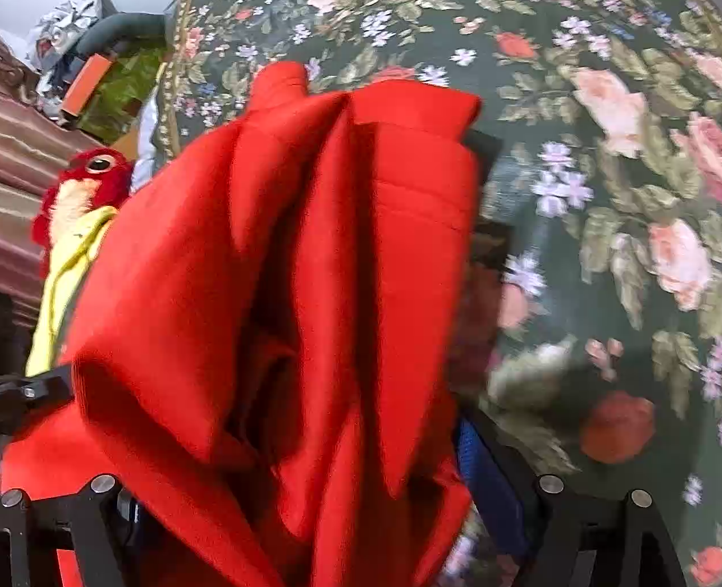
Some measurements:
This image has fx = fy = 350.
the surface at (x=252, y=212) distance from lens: 8 cm
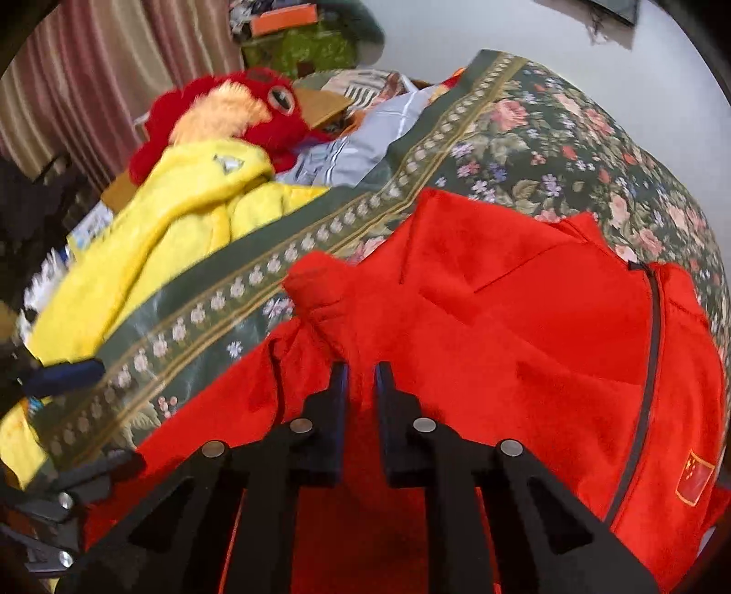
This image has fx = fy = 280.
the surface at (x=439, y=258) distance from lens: 21 cm
